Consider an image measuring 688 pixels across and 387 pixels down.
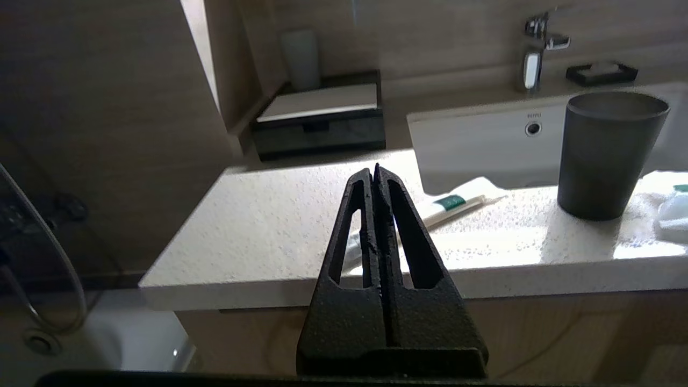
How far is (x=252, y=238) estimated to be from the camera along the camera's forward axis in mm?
413

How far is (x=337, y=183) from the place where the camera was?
0.494 m

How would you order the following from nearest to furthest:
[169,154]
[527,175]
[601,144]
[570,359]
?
[601,144] → [570,359] → [169,154] → [527,175]

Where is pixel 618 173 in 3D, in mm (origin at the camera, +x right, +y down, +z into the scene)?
(249, -23, 314)

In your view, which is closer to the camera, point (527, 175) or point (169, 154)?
point (169, 154)

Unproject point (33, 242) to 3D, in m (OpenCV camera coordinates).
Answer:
(-0.685, 0.098, 0.760)

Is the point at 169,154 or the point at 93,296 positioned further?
the point at 93,296

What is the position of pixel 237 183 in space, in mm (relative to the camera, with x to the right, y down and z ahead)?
(-166, -24, 541)

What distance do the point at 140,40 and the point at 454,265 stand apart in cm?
54.7

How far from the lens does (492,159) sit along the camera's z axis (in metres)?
0.708

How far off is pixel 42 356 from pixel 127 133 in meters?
0.539

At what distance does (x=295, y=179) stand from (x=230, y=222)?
0.391ft

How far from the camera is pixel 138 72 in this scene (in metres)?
0.550

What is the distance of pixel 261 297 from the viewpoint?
36.3cm

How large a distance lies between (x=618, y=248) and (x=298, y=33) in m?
0.575

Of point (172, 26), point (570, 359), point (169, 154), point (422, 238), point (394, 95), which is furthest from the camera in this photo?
point (394, 95)

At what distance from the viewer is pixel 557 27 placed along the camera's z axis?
678 mm

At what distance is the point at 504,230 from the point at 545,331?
0.136 m

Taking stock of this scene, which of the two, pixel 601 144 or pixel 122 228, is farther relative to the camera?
pixel 122 228

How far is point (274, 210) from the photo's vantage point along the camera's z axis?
0.456 metres

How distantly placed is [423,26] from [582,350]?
0.618 metres

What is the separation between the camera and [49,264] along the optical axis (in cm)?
80.7

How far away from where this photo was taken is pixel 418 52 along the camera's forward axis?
2.409ft
